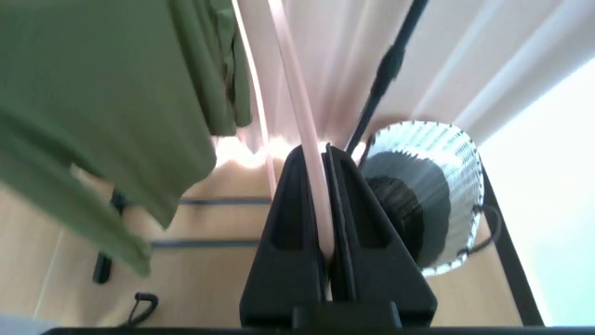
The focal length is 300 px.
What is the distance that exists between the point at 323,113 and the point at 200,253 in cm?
64.2

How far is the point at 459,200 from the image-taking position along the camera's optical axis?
842 mm

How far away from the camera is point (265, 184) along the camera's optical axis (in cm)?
113.7

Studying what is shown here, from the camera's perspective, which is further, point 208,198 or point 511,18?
point 208,198

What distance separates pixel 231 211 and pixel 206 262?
188mm

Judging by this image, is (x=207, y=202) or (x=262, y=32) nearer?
(x=262, y=32)

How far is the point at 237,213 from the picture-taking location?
1.078 m

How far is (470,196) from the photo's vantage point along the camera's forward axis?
0.796 m

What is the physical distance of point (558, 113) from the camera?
86.4 cm

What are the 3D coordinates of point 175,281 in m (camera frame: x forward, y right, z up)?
(0.969, -0.392, -0.364)

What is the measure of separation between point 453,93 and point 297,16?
63.1 centimetres

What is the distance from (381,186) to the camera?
1.057 meters

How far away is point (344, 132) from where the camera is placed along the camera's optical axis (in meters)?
1.172

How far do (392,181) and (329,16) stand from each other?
1.935ft

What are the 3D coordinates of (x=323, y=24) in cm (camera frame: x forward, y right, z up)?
(72.7, 6.6, 34.8)

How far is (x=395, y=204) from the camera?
104.8 cm

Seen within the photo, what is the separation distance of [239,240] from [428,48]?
0.840 m

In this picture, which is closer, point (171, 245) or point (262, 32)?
point (262, 32)

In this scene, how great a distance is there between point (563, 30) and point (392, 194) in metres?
0.636

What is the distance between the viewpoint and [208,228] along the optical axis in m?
1.048

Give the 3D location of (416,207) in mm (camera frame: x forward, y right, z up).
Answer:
(1029, 410, -134)
